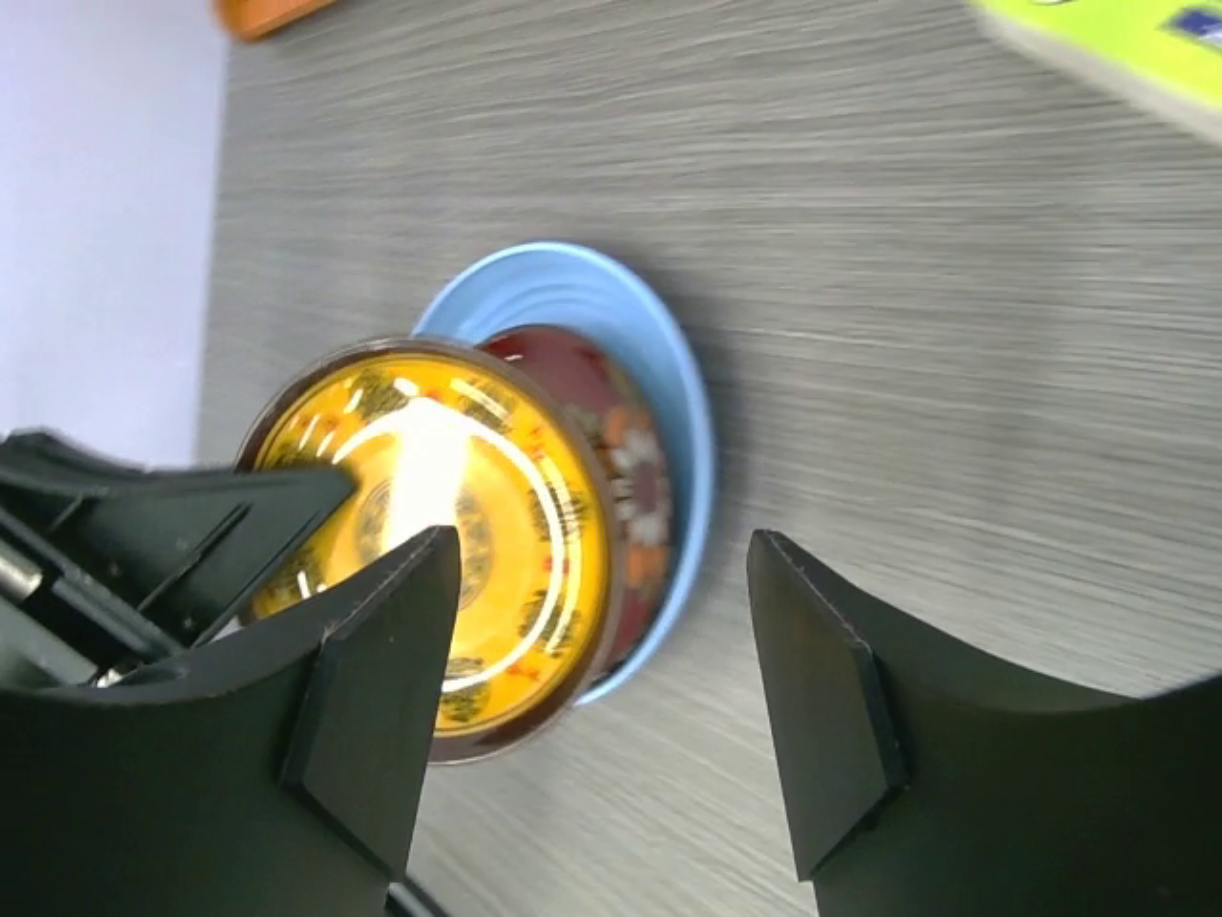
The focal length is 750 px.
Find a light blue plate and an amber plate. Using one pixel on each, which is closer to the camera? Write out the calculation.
Light blue plate: at (562, 285), depth ≈ 31.5 cm
Amber plate: at (447, 438), depth ≈ 25.4 cm
Depths: 25.4 < 31.5
Answer: amber plate
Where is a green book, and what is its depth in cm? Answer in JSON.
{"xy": [1152, 52], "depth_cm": 17.8}
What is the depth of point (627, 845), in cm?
32.1
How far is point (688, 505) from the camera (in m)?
0.273
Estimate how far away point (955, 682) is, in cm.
7.4
